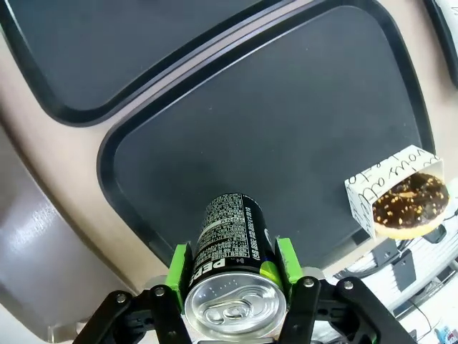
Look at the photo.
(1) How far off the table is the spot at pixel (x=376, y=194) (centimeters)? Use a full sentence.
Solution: The spot at pixel (x=376, y=194) is 4.3 cm above the table.
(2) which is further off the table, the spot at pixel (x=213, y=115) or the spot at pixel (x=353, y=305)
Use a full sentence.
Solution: The one that's higher is the spot at pixel (x=353, y=305).
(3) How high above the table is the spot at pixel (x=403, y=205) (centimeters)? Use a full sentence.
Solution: Relative to the table, the height of the spot at pixel (x=403, y=205) is 6.8 cm.
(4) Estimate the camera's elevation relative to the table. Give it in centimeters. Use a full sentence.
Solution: The camera is 22.9 cm above the table.
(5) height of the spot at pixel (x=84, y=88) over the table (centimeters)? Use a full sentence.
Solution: Relative to the table, the height of the spot at pixel (x=84, y=88) is 0.0 cm.
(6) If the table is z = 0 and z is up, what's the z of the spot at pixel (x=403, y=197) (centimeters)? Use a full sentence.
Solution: Relative to the table, the height of the spot at pixel (x=403, y=197) is 6.0 cm.
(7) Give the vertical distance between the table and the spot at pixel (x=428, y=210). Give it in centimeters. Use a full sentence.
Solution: The spot at pixel (x=428, y=210) is 8.8 cm above the table.
